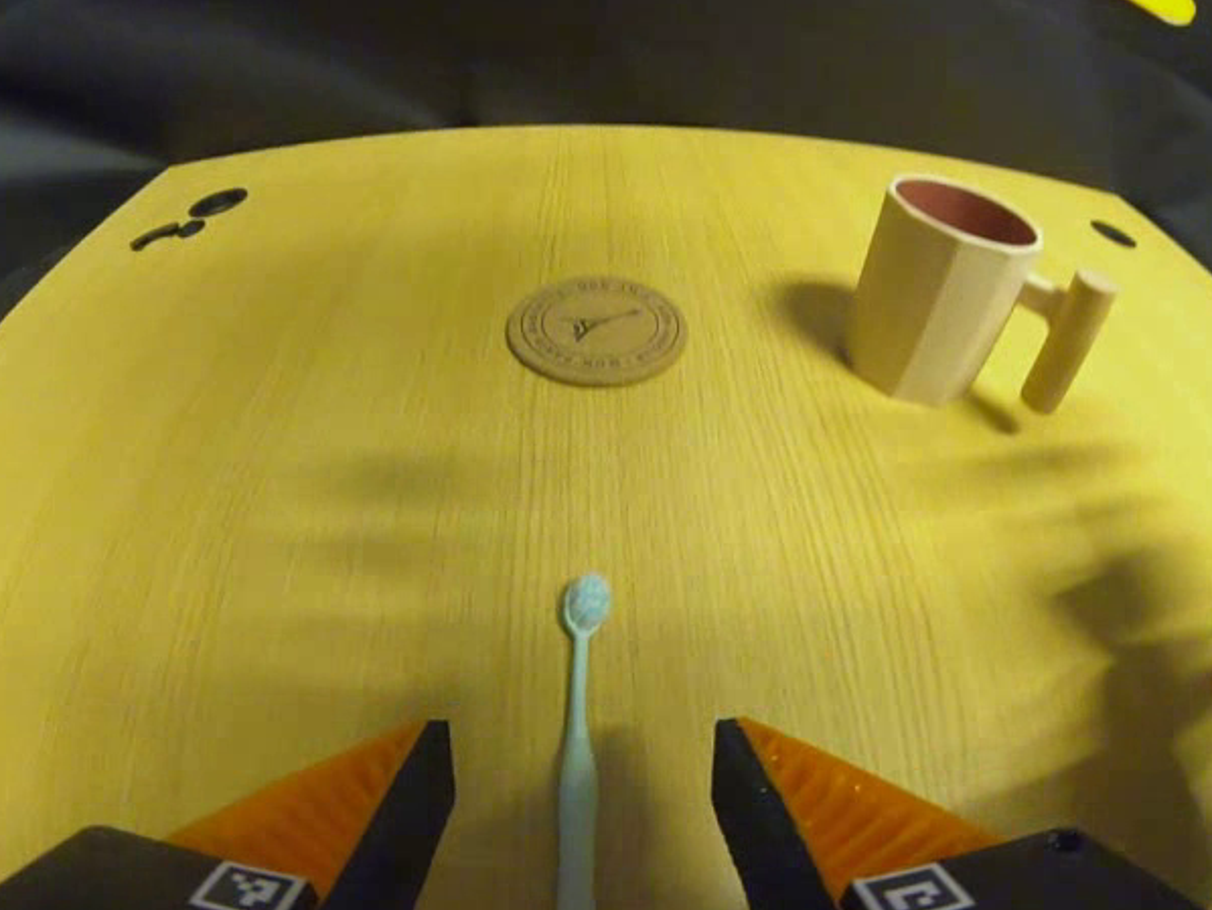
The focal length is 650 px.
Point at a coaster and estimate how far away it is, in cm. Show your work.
Pixel: (596, 329)
Endpoints: (503, 331), (686, 331)
Size in pixels = 686 - 503 = 183 px
Physical size: about 9.5 cm
Depth = focal length * physical size / size in pixels = 650 * 9.5 / 183 = 33.7 cm
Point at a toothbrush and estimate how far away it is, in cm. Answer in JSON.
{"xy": [572, 807], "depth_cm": 16.4}
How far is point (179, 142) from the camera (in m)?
0.512
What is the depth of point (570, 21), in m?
0.443
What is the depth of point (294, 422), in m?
0.282
